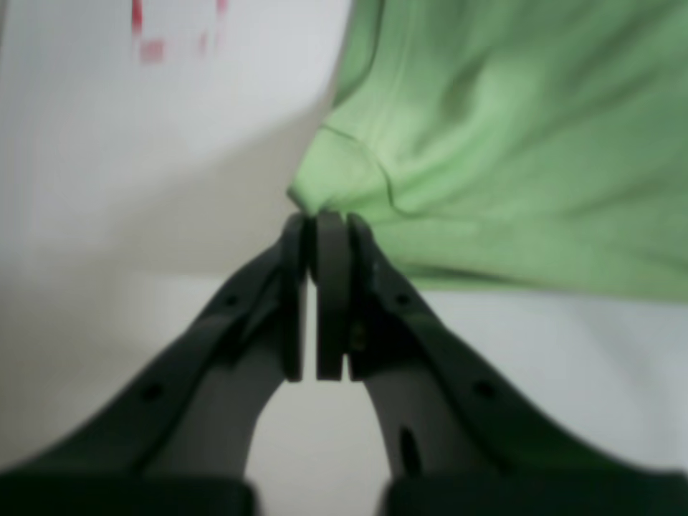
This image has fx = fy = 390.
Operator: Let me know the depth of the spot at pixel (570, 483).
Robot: The distance between the camera and the spot at pixel (570, 483) comes out to 4.1 cm.
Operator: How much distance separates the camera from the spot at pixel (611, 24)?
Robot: The camera depth at the spot at pixel (611, 24) is 20.5 cm.
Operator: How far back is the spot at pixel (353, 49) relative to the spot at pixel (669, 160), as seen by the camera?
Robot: Along the optical axis, the spot at pixel (353, 49) is offset behind the spot at pixel (669, 160) by 5.0 cm.
